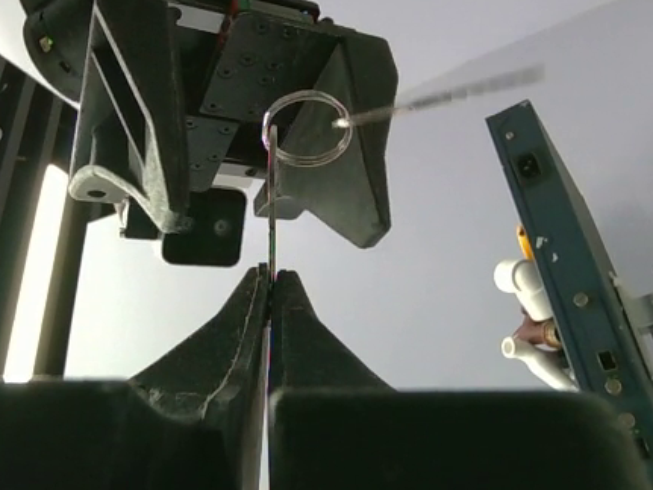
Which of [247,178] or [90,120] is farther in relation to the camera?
[247,178]

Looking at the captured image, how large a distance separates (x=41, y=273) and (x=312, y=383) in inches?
106.79

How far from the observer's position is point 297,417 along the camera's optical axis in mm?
33

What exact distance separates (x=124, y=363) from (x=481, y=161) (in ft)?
2.29

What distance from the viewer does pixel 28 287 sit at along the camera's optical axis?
2.45m

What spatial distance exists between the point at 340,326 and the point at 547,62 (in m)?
0.53

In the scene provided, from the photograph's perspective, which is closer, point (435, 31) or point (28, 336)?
point (435, 31)

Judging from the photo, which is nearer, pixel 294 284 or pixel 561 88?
pixel 294 284

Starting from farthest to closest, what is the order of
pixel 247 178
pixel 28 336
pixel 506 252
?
pixel 28 336
pixel 506 252
pixel 247 178

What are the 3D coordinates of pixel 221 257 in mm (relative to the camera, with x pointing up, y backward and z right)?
(-6, -297, -53)

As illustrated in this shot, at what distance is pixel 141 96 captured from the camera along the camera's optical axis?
0.15 m

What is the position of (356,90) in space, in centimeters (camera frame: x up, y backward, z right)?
(5.0, -19.0, 1.0)

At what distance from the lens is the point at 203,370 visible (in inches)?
3.38

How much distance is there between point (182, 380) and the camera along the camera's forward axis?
0.267ft

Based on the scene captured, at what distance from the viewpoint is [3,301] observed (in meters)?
2.48

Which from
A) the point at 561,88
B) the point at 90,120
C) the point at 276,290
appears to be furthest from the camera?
the point at 561,88

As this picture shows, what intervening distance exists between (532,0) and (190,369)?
981 millimetres

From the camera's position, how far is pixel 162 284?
1084mm

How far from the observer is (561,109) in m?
0.89

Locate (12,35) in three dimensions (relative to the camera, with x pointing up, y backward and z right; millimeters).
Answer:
(319, -863, -479)

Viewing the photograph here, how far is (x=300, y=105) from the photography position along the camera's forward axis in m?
0.23

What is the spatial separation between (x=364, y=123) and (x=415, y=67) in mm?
879

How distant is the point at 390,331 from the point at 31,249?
215.4 centimetres
